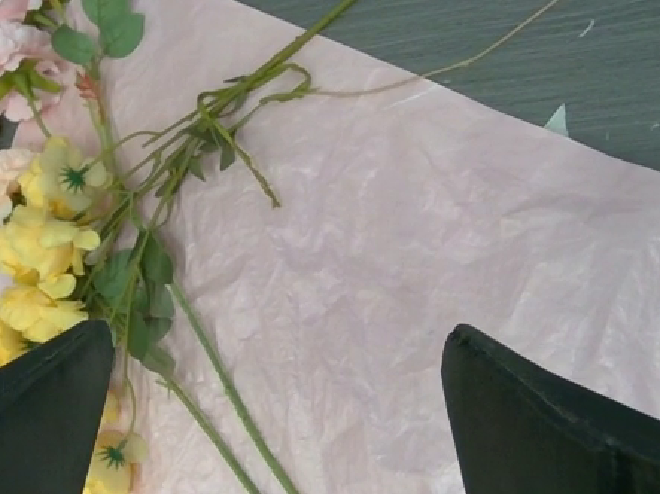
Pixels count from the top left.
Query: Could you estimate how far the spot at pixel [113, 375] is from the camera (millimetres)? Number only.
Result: 489
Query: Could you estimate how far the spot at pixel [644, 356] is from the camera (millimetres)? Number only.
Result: 370
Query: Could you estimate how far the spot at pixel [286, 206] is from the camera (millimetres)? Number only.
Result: 456
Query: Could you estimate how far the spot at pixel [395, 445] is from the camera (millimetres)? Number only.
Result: 420
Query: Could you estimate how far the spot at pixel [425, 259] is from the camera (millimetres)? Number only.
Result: 424
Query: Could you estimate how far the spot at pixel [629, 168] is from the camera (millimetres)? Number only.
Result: 390
